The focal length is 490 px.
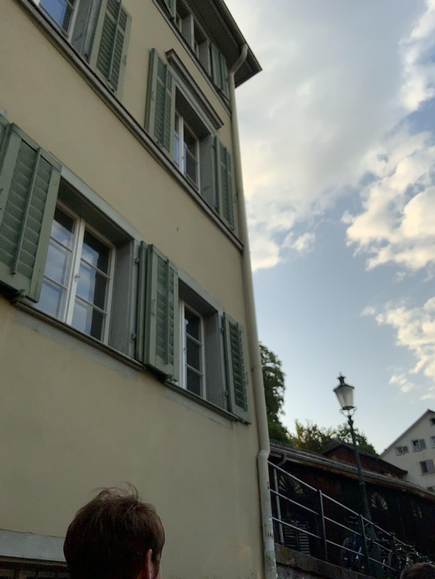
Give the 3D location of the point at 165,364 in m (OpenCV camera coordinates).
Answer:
(-0.46, 0.66, 4.20)

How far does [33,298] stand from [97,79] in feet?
8.79

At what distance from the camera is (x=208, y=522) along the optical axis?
4152 mm

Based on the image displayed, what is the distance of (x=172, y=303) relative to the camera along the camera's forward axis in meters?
4.57

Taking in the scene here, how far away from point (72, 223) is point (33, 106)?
3.17ft

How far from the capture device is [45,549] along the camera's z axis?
2557mm

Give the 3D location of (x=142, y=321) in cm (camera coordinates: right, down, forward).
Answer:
(-64, 28, 411)

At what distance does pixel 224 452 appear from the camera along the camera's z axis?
189 inches

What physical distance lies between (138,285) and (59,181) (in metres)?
1.09

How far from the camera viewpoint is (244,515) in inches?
195

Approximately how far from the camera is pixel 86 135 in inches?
169

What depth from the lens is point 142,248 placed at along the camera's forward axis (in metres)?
4.43

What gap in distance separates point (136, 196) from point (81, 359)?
1957mm

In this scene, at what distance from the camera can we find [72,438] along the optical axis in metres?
3.06

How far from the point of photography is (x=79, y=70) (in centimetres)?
451

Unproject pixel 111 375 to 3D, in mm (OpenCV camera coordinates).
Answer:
(-787, 641, 3582)

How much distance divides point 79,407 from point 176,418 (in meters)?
1.21

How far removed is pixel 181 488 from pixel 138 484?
0.56 meters
